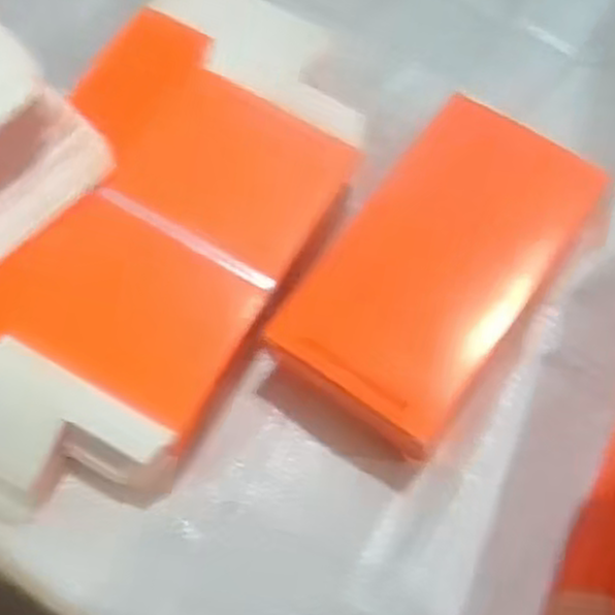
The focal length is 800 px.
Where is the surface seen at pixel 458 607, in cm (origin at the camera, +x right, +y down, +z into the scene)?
(7.3, 14.3, 37.8)

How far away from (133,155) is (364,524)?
21.3cm

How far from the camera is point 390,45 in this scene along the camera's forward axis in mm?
480

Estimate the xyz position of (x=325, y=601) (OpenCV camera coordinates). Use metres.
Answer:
(0.009, 0.141, 0.385)

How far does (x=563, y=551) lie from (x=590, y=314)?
0.408 ft

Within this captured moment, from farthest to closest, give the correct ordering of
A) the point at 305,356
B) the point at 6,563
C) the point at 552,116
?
the point at 552,116 → the point at 6,563 → the point at 305,356

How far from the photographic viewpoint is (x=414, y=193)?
403 mm

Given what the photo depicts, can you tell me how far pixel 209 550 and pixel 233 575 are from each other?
0.017m

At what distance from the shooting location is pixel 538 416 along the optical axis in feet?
1.345

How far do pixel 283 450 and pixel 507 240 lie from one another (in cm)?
15.6

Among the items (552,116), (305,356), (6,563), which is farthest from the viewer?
(552,116)

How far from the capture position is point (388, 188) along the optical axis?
0.404m

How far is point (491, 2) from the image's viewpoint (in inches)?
19.51

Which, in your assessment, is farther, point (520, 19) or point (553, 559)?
point (520, 19)

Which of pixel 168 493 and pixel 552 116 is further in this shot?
pixel 552 116

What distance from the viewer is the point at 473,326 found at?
400 mm

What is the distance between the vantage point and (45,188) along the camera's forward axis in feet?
1.311

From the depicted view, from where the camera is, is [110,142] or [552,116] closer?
[110,142]

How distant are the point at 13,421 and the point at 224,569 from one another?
122 mm

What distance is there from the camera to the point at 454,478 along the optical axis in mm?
395

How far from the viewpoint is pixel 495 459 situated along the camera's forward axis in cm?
40.0

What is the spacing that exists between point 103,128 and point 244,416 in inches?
6.24

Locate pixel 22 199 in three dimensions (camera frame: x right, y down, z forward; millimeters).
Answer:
(-134, -51, 398)
